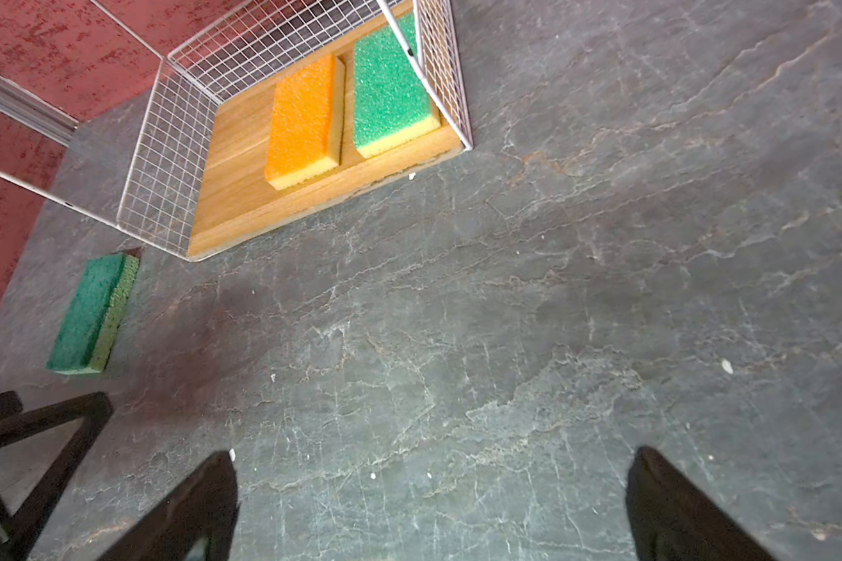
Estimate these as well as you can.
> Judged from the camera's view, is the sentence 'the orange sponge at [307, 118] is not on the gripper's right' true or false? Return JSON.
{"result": "true"}
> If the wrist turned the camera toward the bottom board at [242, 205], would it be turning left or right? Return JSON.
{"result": "left"}
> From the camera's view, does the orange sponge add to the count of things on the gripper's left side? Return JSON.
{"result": "yes"}
